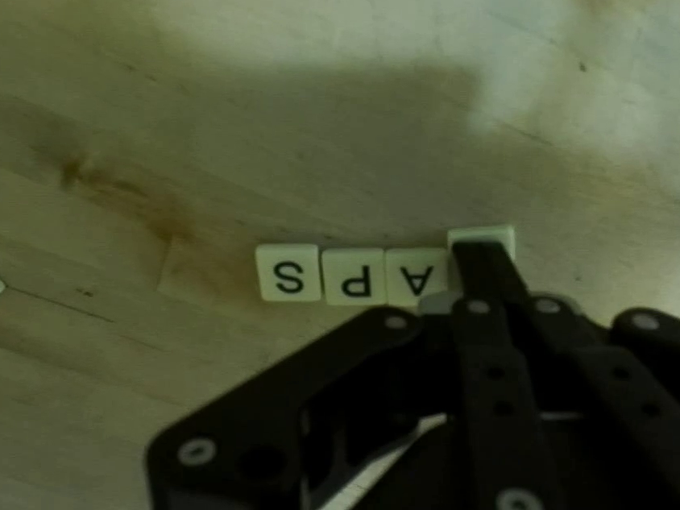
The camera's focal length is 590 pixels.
Jaw opening for the pale tile-like block near column 286, row 261? I need it in inches.
Answer:
around 0.7 inches
What's the z-distance of the pale tile-like block near column 286, row 261 from the camera? I need it in inches.
Answer:
around 6.9 inches
